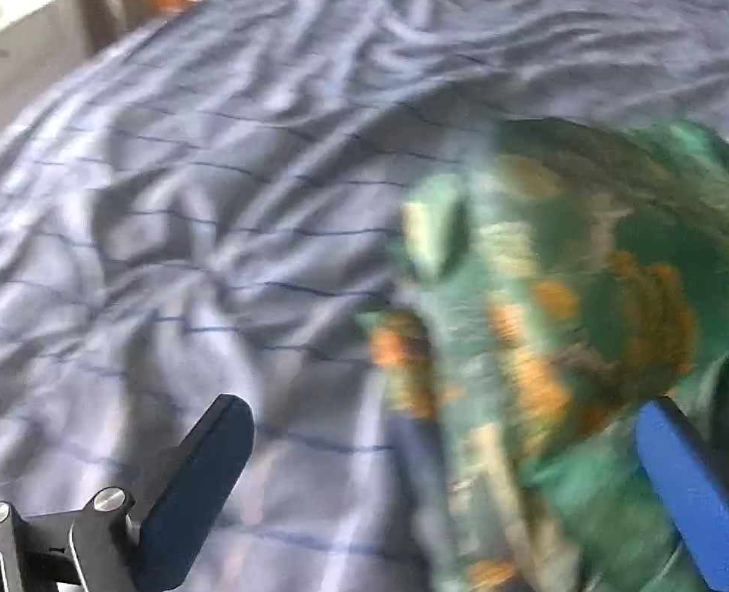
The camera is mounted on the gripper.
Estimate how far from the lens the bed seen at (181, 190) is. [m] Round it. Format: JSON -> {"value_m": 0.36}
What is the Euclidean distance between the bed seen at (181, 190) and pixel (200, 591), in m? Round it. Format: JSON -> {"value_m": 0.29}
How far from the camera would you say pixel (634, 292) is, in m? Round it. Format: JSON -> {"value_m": 0.13}
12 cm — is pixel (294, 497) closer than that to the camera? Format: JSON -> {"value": false}
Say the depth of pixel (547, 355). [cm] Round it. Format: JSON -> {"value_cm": 12}
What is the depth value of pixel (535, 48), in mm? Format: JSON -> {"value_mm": 544}
